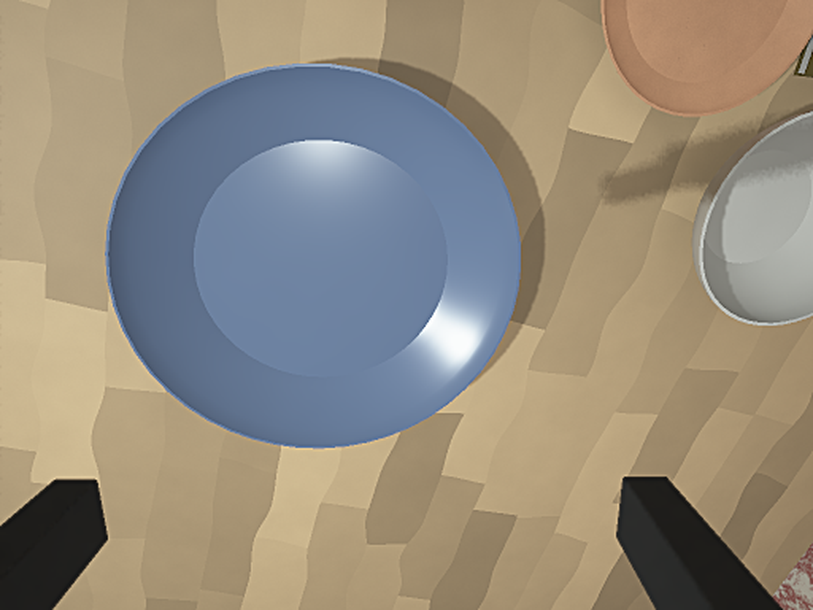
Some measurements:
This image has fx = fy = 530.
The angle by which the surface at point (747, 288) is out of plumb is 41 deg.
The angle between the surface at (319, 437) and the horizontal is 42 deg.
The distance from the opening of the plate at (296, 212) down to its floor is 1.1 in.
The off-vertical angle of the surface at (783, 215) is 90 deg.
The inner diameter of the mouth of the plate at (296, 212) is 9.5 in.
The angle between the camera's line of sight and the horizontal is 64 deg.
